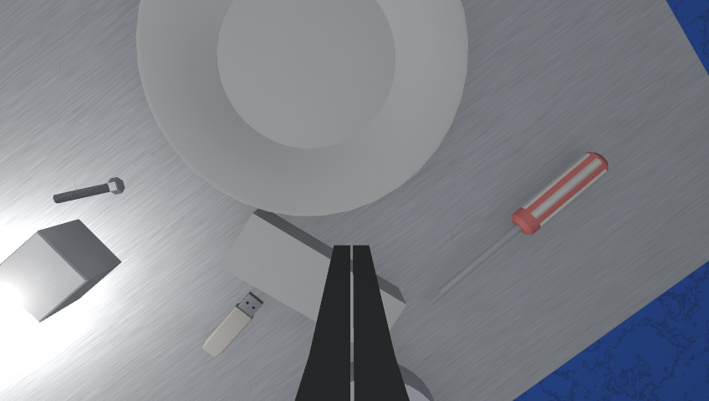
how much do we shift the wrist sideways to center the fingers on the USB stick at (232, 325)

Left by 8.1 cm

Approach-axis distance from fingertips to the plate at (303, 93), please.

12.5 cm

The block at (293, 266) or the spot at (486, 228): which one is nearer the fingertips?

The block at (293, 266)

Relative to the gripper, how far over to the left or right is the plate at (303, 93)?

Left by 3.0 cm

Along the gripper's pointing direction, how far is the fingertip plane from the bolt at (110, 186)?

9.6 cm

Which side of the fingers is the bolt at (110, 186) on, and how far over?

Left by 15.3 cm

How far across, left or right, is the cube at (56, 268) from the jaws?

Left by 16.9 cm

